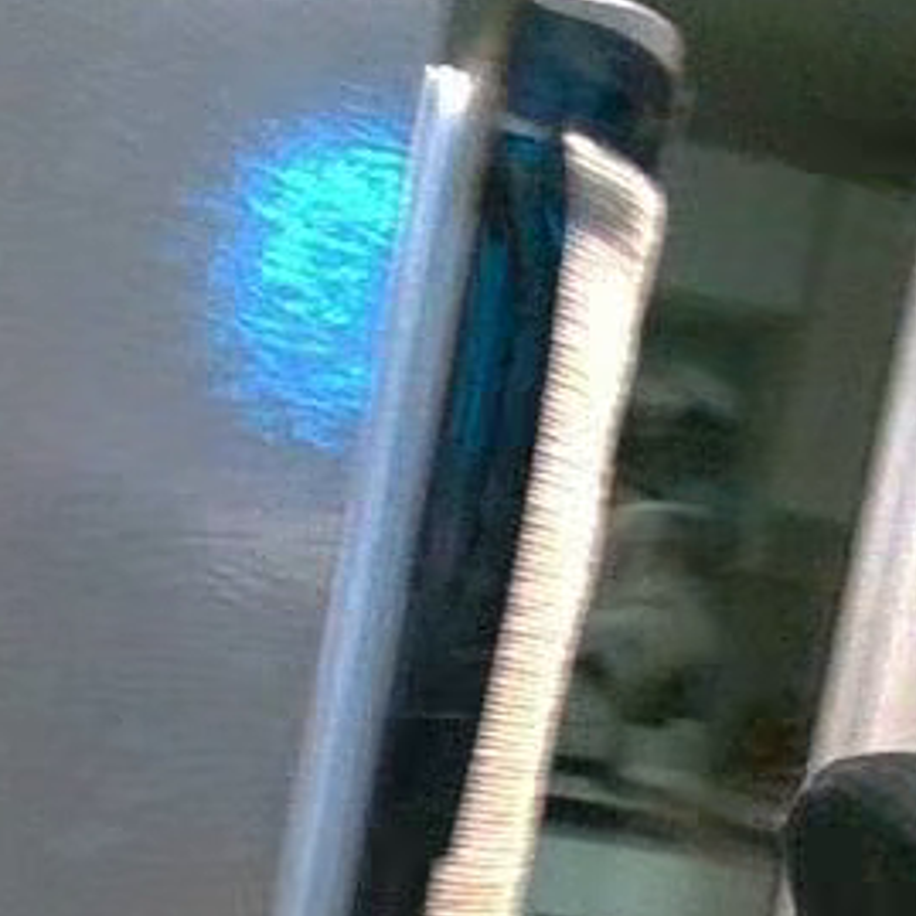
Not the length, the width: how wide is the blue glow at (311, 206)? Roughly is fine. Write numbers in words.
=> thirty-one millimetres
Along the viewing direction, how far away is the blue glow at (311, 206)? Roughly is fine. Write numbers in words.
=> two hundred forty-three millimetres
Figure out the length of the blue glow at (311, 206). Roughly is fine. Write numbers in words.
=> fifty-six millimetres
